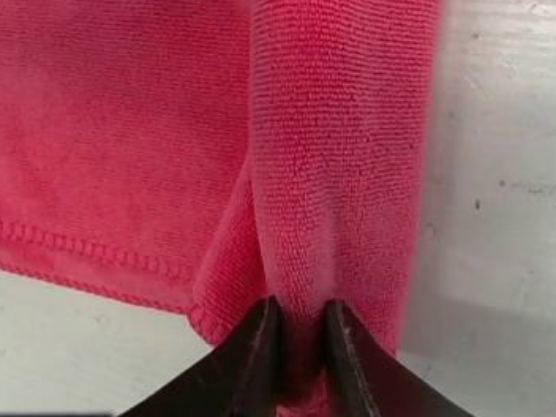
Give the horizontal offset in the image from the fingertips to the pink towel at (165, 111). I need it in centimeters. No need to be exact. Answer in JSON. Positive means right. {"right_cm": -4}
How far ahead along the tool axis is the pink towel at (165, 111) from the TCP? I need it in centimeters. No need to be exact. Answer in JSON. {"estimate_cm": 6}
